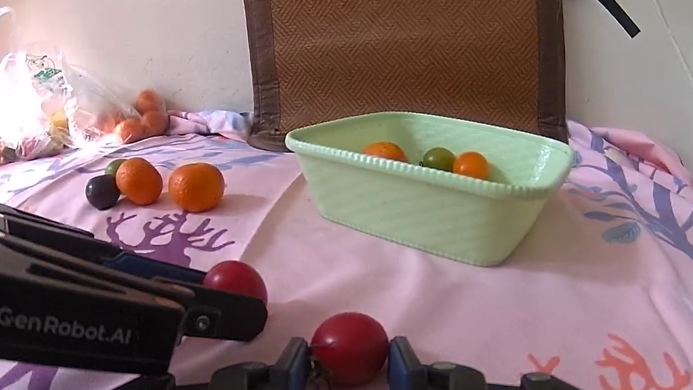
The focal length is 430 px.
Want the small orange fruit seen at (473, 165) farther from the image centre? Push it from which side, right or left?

Left

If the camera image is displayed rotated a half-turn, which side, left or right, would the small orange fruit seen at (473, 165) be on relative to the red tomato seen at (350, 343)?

Left

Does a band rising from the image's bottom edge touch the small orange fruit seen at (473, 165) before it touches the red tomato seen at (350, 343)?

No

